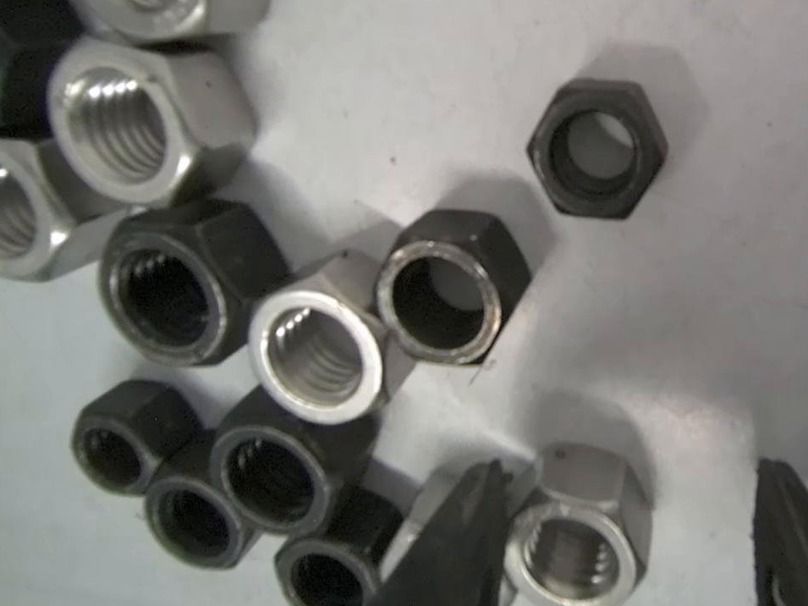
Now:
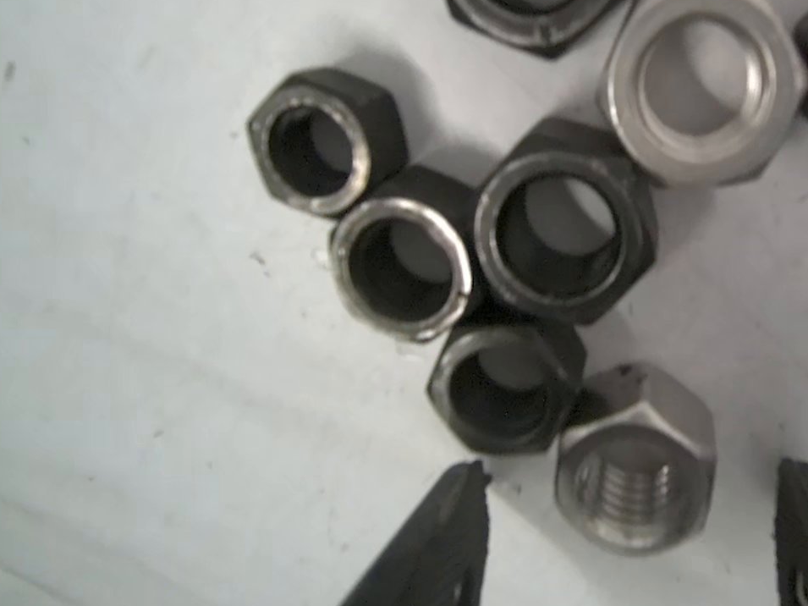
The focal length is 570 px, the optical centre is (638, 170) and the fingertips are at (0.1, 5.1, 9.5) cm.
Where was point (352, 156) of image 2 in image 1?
[137, 452]
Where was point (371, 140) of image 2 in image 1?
[146, 437]
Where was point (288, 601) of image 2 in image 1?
out of view
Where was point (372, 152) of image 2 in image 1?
[150, 445]
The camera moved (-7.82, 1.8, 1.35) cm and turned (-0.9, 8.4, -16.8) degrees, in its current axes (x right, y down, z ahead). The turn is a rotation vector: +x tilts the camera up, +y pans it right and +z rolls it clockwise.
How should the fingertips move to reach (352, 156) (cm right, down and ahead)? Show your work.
In image 1: (137, 452)
Lens distortion: small
With the camera's turn undone = (137, 452) rotated by (0.9, -8.4, 16.8) degrees = (-104, 293)
Parallax in x = -104 - 352 = -456 px
Pixels from centre = -104 - 638 = -742 px
Depth = (focal length * move right - pixels from centre * move ahead) / parallax = (570 * (-7.82) - (-742) * 1.35) / (-456) = (-4457.4 - (-1001.7)) / (-456) = -3455.7 / (-456) = 7.6 cm
Right of the camera = (x - centre x) * depth / focal length = (352 - 638) * 7.6 / 570 = -3.8 cm
Down from the camera = (y - centre y) * depth / focal length = (156 - 170) * 7.6 / 570 = -0.2 cm
Offset = (right, down, depth) - fingertips = (-3.8, -0.2, 7.6) - (0.1, 5.1, 9.5) = (-3.9, -5.3, -1.9) cm
Between the fingers? no
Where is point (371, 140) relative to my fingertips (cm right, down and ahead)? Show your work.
In image 1: (146, 437)
Lens distortion: small
With the camera's turn undone = (146, 437) rotated by (0.9, -8.4, 16.8) degrees = (-87, 279)
Parallax in x = -87 - 371 = -458 px
Pixels from centre = -87 - 638 = -725 px
Depth = (focal length * move right - pixels from centre * move ahead) / parallax = (570 * (-7.82) - (-725) * 1.35) / (-458) = (-4457.4 - (-978.75)) / (-458) = -3478.65 / (-458) = 7.6 cm
Right of the camera = (x - centre x) * depth / focal length = (371 - 638) * 7.6 / 570 = -3.6 cm
Down from the camera = (y - centre y) * depth / focal length = (140 - 170) * 7.6 / 570 = -0.4 cm
Offset = (right, down, depth) - fingertips = (-3.6, -0.4, 7.6) - (0.1, 5.1, 9.5) = (-3.7, -5.5, -1.9) cm
Between the fingers? no
